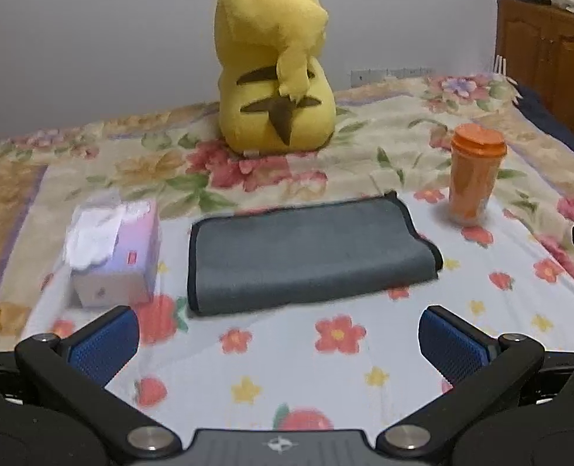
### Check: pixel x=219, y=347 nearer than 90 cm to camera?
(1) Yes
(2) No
1

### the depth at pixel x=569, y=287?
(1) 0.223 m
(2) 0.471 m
2

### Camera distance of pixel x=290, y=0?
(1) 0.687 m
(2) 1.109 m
1

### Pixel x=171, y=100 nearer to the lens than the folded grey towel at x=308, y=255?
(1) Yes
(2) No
2

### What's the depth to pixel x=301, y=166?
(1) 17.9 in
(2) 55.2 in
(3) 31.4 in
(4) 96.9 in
3

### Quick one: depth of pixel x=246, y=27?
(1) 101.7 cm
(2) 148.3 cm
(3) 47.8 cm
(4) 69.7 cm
4

